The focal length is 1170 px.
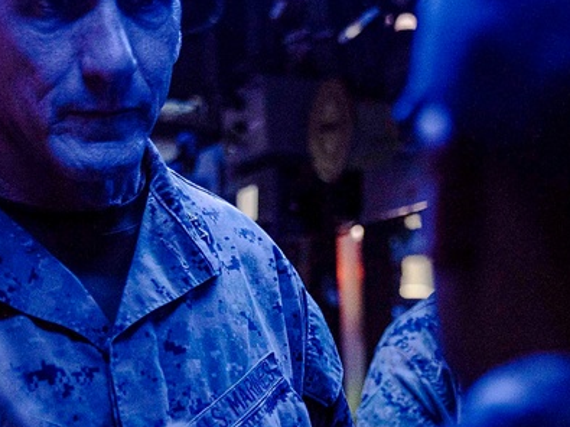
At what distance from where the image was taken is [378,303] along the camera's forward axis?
8.04 meters

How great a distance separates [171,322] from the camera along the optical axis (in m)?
1.80

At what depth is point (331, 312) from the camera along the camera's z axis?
745 centimetres

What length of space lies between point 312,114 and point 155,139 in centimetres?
170

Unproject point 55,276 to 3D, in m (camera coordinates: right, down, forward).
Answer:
(-0.33, 0.09, 1.74)

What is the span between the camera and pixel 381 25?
650 centimetres

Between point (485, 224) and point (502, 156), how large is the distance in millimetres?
43

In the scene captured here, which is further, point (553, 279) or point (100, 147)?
point (100, 147)

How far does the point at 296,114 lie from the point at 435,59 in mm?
6063

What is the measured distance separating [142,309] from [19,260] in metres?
0.19

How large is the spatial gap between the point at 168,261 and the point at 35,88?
33cm

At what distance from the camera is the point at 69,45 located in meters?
1.76

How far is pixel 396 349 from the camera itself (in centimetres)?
292

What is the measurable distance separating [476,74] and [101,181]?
1184 mm

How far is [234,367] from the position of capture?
1.83 metres

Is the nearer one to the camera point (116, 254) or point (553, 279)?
point (553, 279)

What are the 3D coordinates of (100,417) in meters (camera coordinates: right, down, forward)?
(-0.26, 0.29, 1.70)

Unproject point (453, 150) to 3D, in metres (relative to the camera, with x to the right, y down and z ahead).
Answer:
(0.10, -0.04, 0.66)

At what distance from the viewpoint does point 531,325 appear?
2.10 feet

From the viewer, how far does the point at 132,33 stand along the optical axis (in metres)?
1.80
